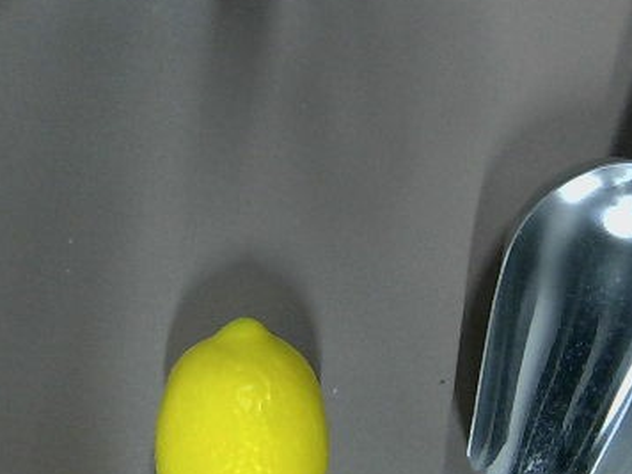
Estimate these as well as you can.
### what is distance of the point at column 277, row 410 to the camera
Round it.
0.29 meters

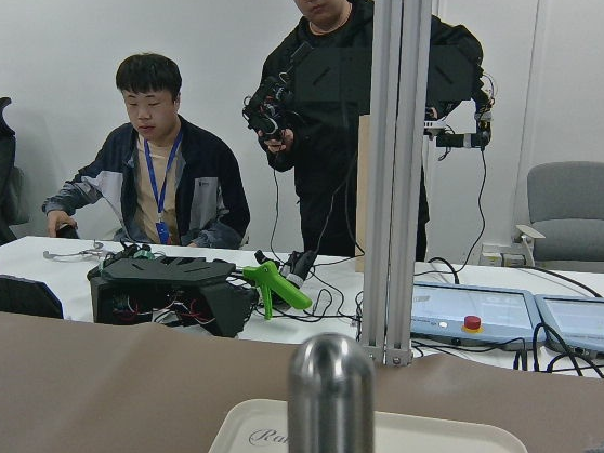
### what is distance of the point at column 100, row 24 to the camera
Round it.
2.62 meters

